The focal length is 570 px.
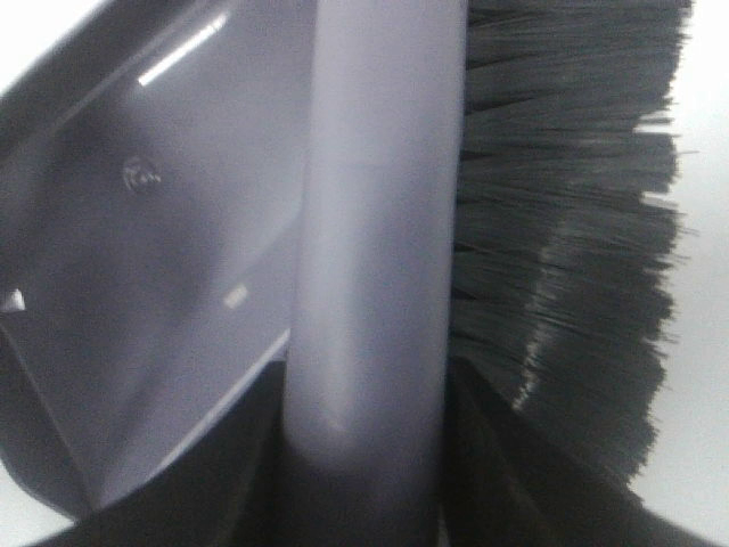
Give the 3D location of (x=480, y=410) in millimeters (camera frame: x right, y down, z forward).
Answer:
(19, 26, 94)

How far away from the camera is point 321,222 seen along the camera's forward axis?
3.87 inches

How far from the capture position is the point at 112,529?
6.2cm

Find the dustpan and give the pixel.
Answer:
[148,250]

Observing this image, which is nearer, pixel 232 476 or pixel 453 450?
pixel 232 476

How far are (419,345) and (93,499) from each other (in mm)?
152

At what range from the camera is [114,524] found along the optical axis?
64 mm

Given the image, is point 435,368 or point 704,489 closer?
point 435,368

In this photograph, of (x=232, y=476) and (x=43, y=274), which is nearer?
(x=232, y=476)

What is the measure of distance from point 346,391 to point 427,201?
0.114ft

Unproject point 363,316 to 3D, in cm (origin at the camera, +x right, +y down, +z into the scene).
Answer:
(0.0, 1.0, 9.3)

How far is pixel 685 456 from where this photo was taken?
0.134 meters

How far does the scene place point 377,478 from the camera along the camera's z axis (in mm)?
89

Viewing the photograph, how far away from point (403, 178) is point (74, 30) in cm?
12.5

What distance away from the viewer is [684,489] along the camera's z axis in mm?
134

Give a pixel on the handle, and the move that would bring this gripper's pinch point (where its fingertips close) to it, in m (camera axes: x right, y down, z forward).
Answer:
(369,285), offset (0.001, -0.026, -0.026)

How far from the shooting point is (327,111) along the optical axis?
102 millimetres

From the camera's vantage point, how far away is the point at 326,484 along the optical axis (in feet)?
0.293

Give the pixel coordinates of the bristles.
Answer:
[558, 227]
